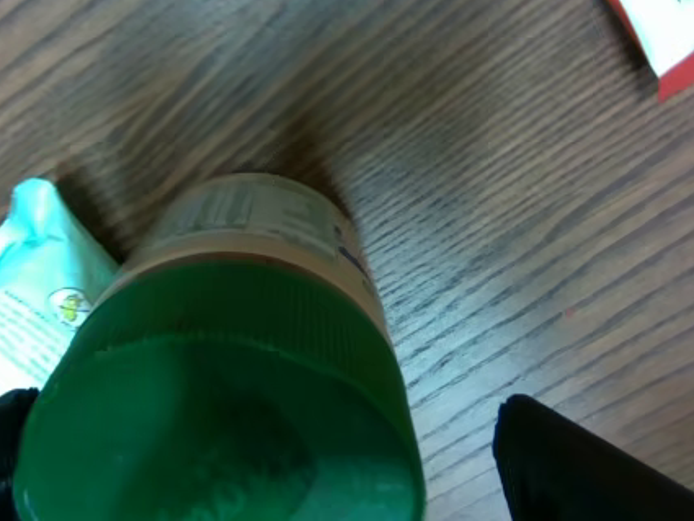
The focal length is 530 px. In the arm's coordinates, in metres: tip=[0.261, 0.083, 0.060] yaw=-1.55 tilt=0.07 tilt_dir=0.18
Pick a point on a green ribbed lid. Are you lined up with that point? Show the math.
Green ribbed lid: pixel (219, 414)
Going straight down, the gripper lands at: (273, 419)
Error right in the picture ≈ -0.008 m
Error up in the picture ≈ 0.015 m
Picture right, in the arm's axes = (cos(yaw), sin(yaw)) = (cos(-1.55), sin(-1.55)) = (0.021, -1.000)
Picture up, in the arm's axes = (-sin(yaw), cos(yaw)) = (1.000, 0.021)
Move = error right × picture right + error up × picture up = -0.008 × (0.021, -1.000) + 0.015 × (1.000, 0.021) = (0.015, 0.008) m
New position = tip + move = (0.261, 0.083) + (0.015, 0.008) = (0.276, 0.091) m
Distance to move = √(0.015² + 0.008²) = 0.017 m
Lined up (within 0.02 m)? 0.017 < 0.02, so yes
